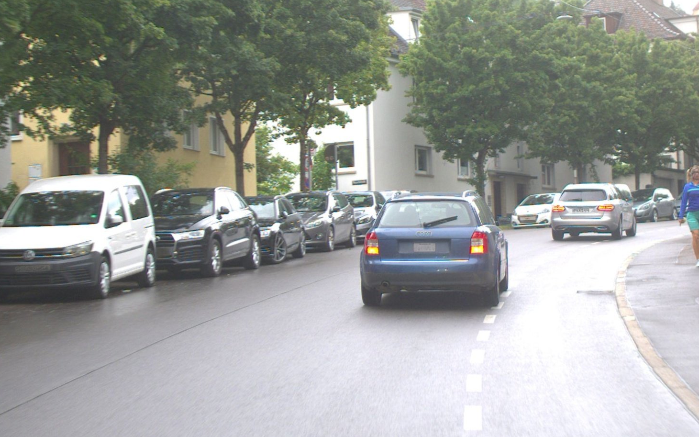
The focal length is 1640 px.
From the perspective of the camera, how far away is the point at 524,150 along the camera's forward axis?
2995 inches

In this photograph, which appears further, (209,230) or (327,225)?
(327,225)

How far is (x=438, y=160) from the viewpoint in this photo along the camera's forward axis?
6986cm

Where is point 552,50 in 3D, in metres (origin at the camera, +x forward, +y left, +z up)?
(63.40, -7.84, 6.42)

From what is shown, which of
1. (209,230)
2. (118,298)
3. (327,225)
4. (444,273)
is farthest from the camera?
(327,225)

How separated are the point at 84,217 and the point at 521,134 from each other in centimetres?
4482

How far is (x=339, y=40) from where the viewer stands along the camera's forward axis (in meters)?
40.3

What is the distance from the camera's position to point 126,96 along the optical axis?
31077mm

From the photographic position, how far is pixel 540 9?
6467 centimetres

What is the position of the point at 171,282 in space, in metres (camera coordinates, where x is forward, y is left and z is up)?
(26.27, 2.84, -1.01)

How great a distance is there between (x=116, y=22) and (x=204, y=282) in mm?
7537

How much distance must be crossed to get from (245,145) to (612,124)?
3721 centimetres

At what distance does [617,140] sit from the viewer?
77.3 meters

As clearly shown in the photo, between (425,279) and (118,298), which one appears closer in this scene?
(425,279)

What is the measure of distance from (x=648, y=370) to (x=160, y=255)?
1328 centimetres

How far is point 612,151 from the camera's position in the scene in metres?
74.6

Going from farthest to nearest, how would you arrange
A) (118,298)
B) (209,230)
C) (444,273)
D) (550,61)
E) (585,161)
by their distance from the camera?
(585,161)
(550,61)
(209,230)
(118,298)
(444,273)

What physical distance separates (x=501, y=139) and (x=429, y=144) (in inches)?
151

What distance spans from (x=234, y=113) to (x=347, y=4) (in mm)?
4436

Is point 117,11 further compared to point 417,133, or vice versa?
point 417,133

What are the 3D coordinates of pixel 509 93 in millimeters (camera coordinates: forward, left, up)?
(62967, -6153, 4784)

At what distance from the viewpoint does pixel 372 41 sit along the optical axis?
43716 mm

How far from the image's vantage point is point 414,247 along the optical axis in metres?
19.2
